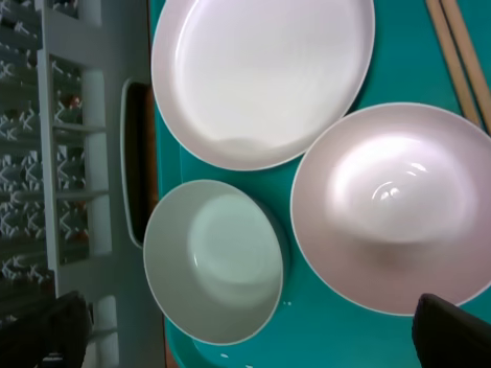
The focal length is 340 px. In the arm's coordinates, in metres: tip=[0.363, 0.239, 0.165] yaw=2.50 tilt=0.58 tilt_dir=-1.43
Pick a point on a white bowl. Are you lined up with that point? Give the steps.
White bowl: at (214, 240)
Going straight down, the gripper lands at: (344, 231)
Error right in the image ≈ -0.112 m
Error up in the image ≈ -0.019 m
Image right, in the arm's axes = (cos(yaw), sin(yaw)) = (cos(2.50), sin(2.50)) = (-0.801, 0.598)
Image up, in the arm's axes = (-sin(yaw), cos(yaw)) = (-0.598, -0.801)
Move = error right · image right + error up · image up = -0.112 · (-0.801, 0.598) + (-0.019) · (-0.598, -0.801) = (0.101, -0.052) m
New position = tip + move = (0.363, 0.239) + (0.101, -0.052) = (0.464, 0.187) m
Distance to move = √(0.101² + (-0.052)²) = 0.114 m
Lined up (within 0.02 m)? 0.114 ≥ 0.02, so no
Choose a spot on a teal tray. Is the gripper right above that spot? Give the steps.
Teal tray: at (326, 338)
Going straight down, the gripper lands at: (344, 231)
Error right in the image ≈ -0.014 m
Error up in the image ≈ -0.085 m
Image right, in the arm's axes = (cos(yaw), sin(yaw)) = (cos(2.50), sin(2.50)) = (-0.801, 0.598)
Image up, in the arm's axes = (-sin(yaw), cos(yaw)) = (-0.598, -0.801)
Move = error right · image right + error up · image up = -0.014 · (-0.801, 0.598) + (-0.085) · (-0.598, -0.801) = (0.062, 0.060) m
New position = tip + move = (0.363, 0.239) + (0.062, 0.060) = (0.425, 0.299) m
Distance to move = √(0.062² + 0.060²) = 0.086 m
Lined up (within 0.02 m)? 0.086 ≥ 0.02, so no
